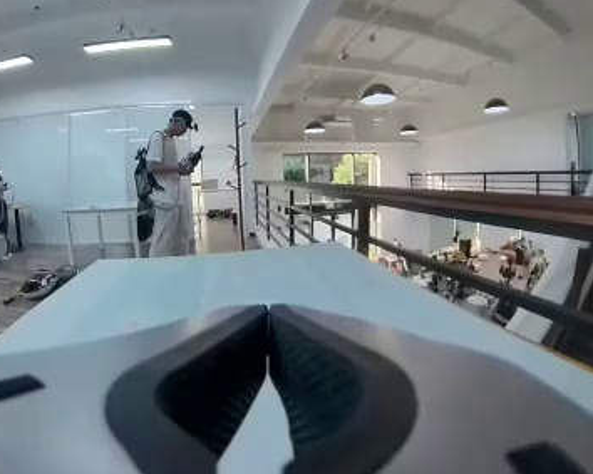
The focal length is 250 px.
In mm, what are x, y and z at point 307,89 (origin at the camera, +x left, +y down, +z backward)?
(-313, -3295, -5087)

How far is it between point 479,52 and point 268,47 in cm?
438.8

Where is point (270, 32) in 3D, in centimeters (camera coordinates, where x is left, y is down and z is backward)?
(24.1, -224.9, -221.9)

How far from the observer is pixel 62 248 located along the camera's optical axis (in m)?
3.192

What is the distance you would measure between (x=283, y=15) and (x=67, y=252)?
4.390 meters

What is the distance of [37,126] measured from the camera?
280.4 centimetres

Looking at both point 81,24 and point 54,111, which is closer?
point 81,24

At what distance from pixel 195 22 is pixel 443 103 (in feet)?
19.106

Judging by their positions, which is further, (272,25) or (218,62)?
(218,62)

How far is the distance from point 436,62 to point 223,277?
6.252 metres

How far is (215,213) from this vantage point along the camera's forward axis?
5.781 metres

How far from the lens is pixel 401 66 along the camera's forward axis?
457.6 cm

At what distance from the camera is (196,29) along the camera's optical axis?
2.884 meters

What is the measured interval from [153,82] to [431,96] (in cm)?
641.5

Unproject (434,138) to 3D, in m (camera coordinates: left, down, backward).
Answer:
(-3.670, -2.411, -5.916)

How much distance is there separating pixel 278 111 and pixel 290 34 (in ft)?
13.386

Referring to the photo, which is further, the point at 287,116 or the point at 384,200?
the point at 287,116

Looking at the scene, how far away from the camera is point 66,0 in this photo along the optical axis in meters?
1.637

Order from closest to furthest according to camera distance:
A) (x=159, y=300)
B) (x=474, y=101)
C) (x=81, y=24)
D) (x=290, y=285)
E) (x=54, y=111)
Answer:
(x=159, y=300) → (x=290, y=285) → (x=81, y=24) → (x=54, y=111) → (x=474, y=101)

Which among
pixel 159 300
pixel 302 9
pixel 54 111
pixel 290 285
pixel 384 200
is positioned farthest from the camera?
pixel 54 111

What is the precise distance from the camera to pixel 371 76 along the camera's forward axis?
5.181 meters

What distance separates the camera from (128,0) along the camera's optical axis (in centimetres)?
200.1

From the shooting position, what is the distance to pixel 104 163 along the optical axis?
11.053 ft
